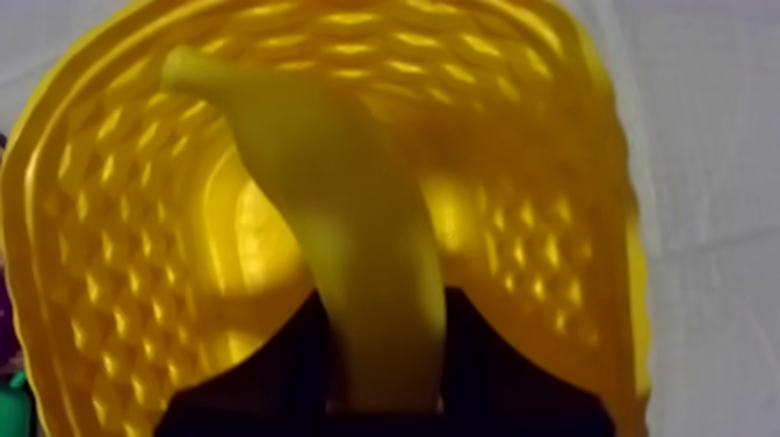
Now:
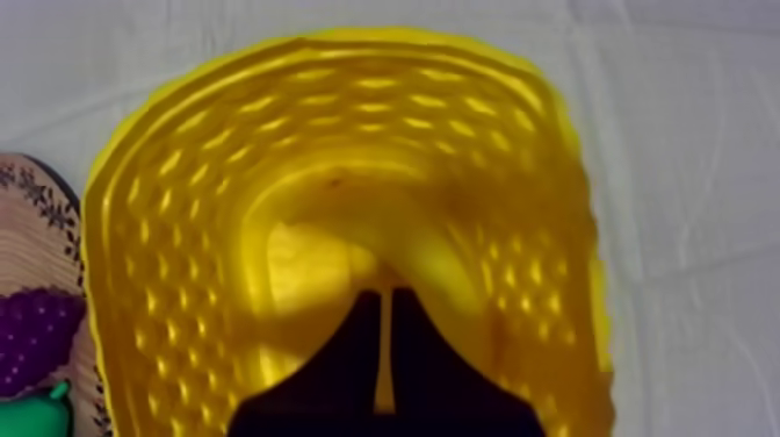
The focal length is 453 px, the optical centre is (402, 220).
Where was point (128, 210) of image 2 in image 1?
[59, 183]
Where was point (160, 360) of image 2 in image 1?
[107, 357]
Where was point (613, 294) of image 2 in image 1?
hidden
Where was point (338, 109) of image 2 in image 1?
[308, 52]
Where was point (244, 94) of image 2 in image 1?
[189, 35]
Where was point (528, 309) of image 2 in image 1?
[542, 295]
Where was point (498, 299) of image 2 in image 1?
[505, 278]
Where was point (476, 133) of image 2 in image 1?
[478, 78]
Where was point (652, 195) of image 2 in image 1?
[676, 158]
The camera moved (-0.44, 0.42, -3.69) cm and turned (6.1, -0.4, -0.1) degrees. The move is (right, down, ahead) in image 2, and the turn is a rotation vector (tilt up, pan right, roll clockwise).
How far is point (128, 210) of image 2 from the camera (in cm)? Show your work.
Same point in image 1: (59, 183)
Lens distortion: too large to triangulate
Estimated depth ~ 16.2 cm
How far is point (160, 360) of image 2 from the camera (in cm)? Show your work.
Same point in image 1: (107, 357)
Lens distortion: too large to triangulate
Estimated depth ~ 16.7 cm
